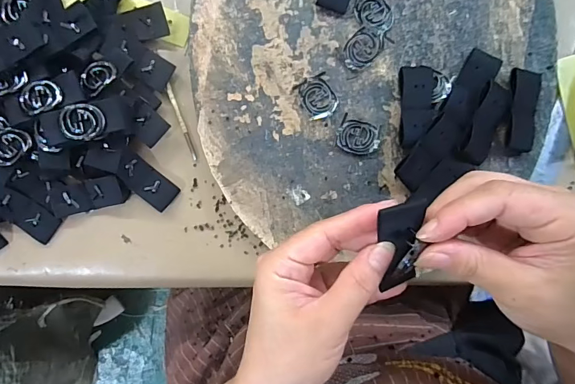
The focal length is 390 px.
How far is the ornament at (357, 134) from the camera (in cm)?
31.4
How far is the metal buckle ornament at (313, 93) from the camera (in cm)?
31.5
